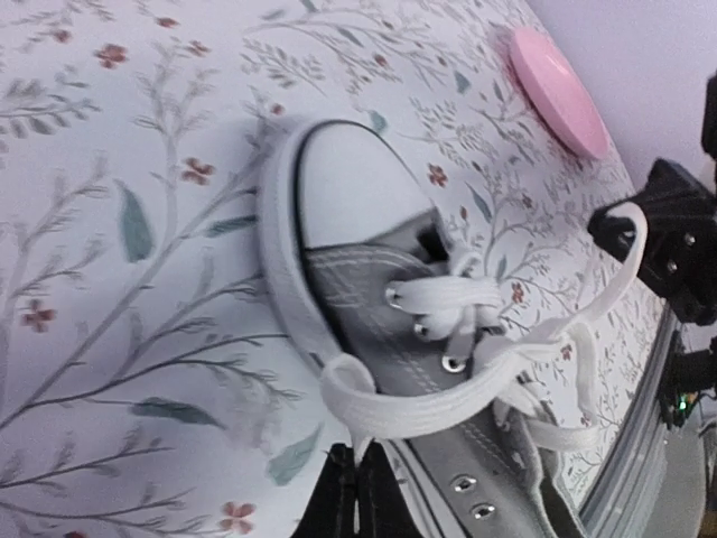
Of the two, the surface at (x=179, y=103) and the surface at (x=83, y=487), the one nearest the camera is the surface at (x=83, y=487).
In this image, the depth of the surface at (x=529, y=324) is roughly 241 mm.
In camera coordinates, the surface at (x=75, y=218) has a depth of 118 mm.
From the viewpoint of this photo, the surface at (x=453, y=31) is 322 mm away.
